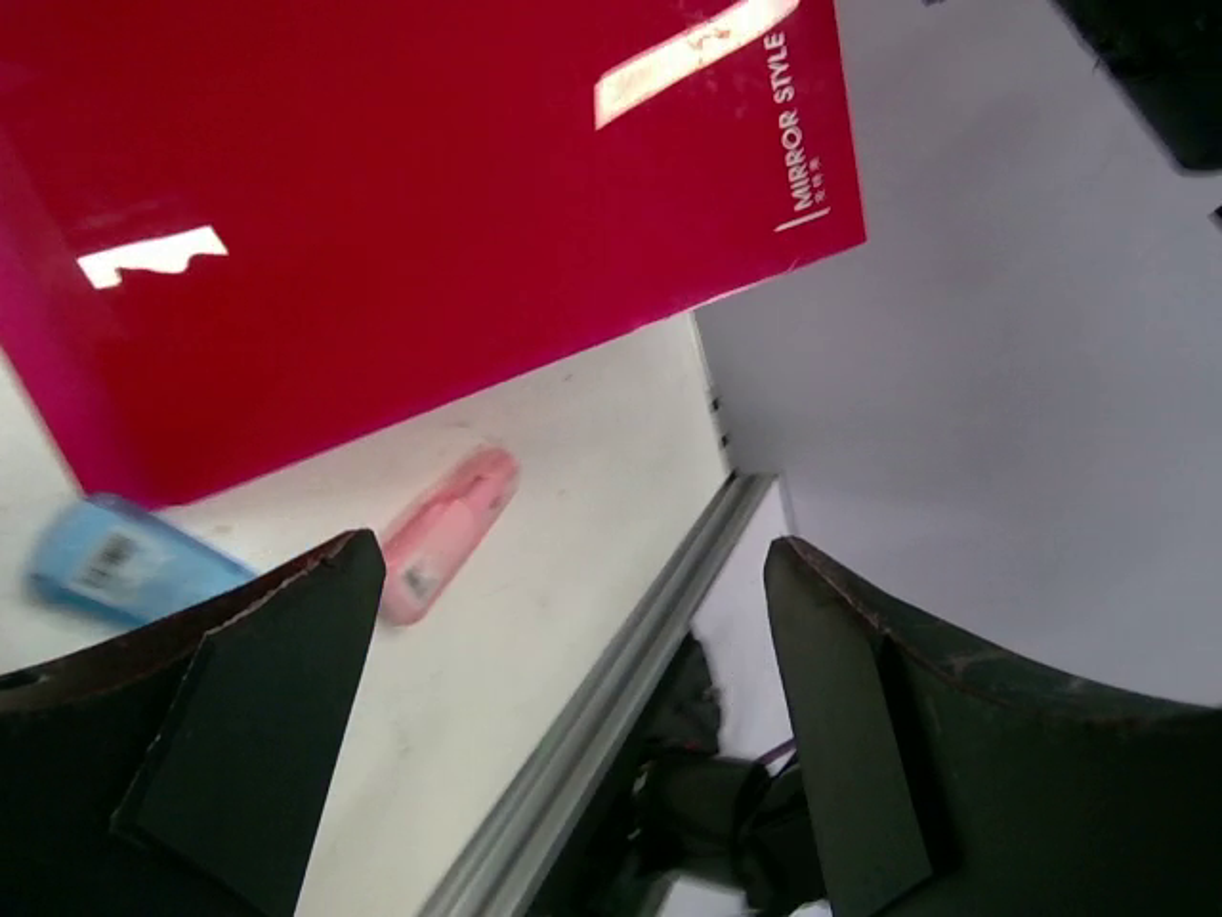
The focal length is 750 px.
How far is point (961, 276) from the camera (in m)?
0.47
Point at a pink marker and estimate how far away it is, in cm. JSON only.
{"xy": [440, 530], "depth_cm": 26.5}
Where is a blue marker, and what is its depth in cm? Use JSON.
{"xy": [107, 558], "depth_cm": 18.1}
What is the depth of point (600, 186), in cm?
22.1
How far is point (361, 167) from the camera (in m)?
0.19
